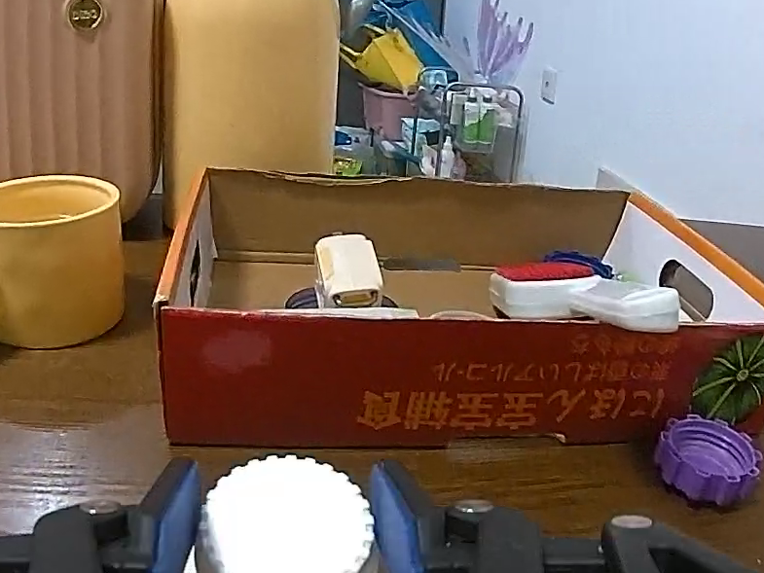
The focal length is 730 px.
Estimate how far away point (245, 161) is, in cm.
53.8
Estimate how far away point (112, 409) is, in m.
0.352
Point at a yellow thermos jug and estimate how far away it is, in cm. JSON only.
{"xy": [251, 19], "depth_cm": 49.7}
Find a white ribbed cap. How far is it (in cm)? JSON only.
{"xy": [283, 547], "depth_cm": 12.6}
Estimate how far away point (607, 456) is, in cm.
32.7
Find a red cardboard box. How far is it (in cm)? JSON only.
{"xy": [251, 371], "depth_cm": 30.7}
